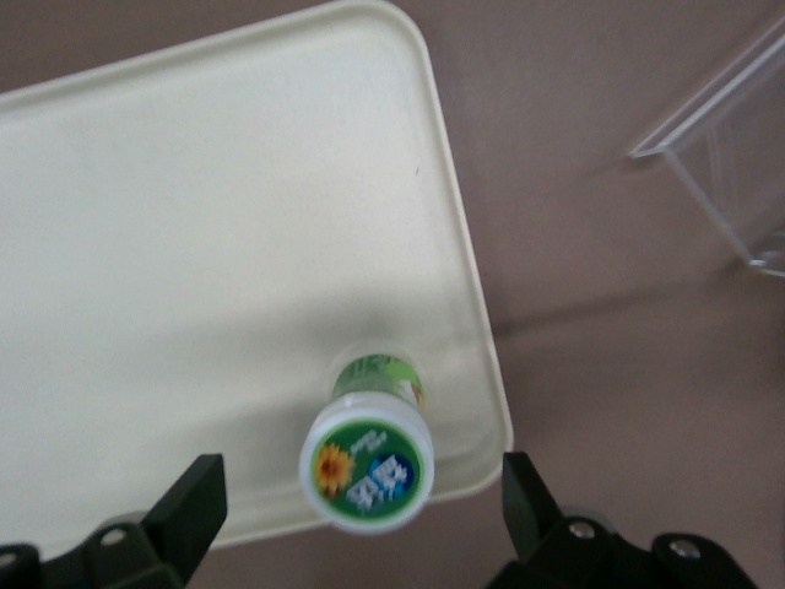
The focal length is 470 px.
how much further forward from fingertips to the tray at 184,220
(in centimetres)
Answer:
Around 11.9 centimetres
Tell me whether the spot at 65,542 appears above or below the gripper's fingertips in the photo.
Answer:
Below
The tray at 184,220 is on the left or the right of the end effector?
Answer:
Left
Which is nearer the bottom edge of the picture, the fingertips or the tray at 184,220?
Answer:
The fingertips
